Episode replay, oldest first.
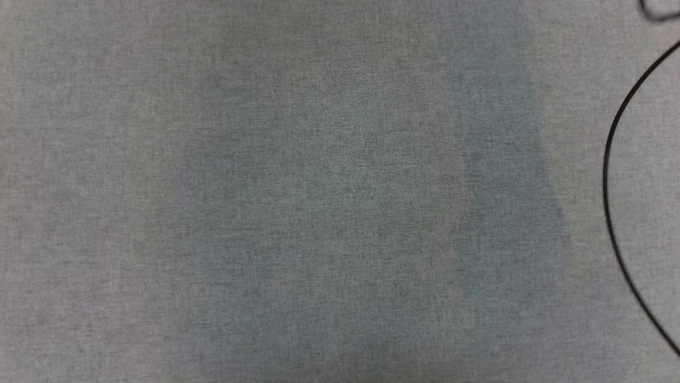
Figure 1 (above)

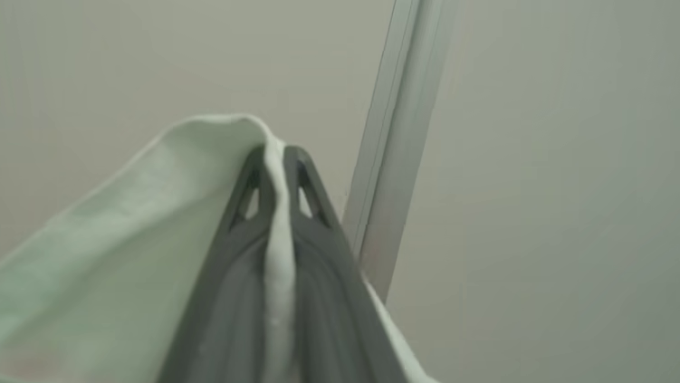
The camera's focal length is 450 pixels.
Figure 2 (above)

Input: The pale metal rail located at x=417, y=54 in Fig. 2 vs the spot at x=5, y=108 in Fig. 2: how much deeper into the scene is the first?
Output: 6.0 inches more distance.
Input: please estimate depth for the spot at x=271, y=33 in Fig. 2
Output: 14.1 inches or so.
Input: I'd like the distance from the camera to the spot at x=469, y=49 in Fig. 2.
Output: Roughly 17.8 inches from the viewpoint.
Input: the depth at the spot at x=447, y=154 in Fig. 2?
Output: About 18.1 inches from the camera.
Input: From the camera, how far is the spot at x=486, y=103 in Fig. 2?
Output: Approximately 18.5 inches.
